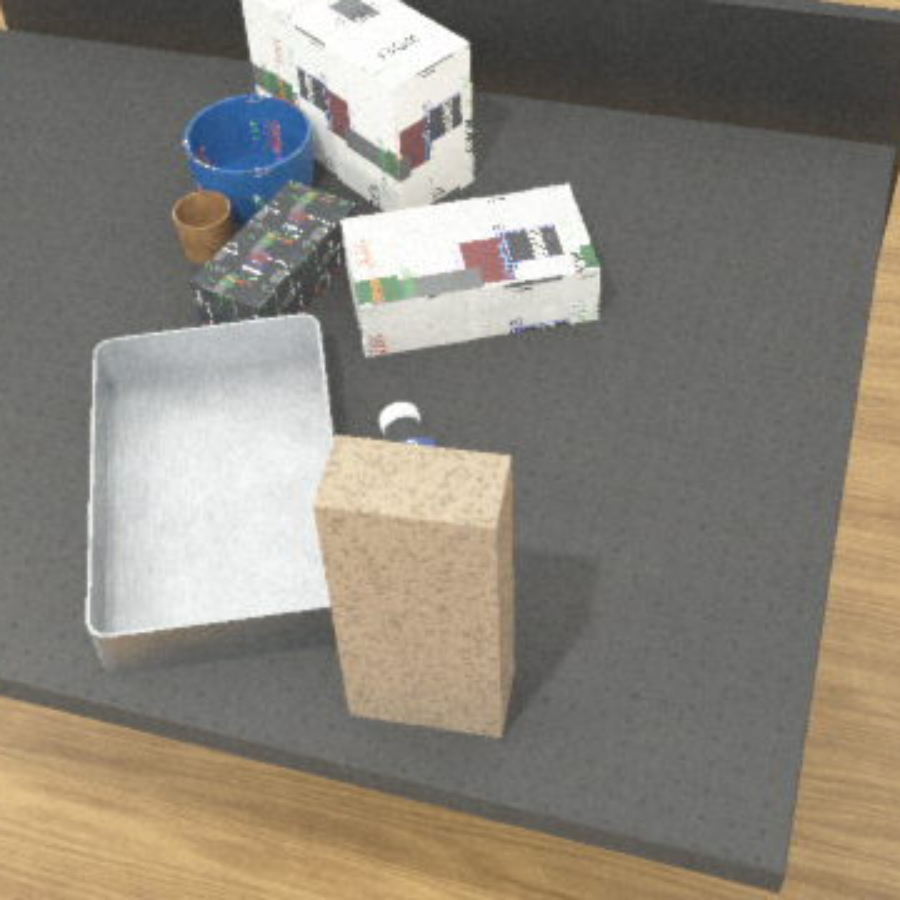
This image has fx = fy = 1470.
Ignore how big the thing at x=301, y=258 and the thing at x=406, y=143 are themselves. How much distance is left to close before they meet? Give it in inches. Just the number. 1.7
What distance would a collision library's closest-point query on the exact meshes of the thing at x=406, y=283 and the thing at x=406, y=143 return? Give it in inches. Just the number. 1.8
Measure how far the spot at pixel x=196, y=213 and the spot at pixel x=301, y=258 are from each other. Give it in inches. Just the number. 5.5
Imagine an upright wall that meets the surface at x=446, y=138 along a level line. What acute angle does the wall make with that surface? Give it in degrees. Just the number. 0
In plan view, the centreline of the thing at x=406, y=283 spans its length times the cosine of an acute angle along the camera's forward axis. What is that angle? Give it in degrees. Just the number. 82
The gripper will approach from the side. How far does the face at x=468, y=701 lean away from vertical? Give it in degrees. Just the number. 0
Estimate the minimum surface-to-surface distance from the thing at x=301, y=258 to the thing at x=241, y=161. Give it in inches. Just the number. 0.3
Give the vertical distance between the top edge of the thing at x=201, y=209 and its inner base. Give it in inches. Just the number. 1.4
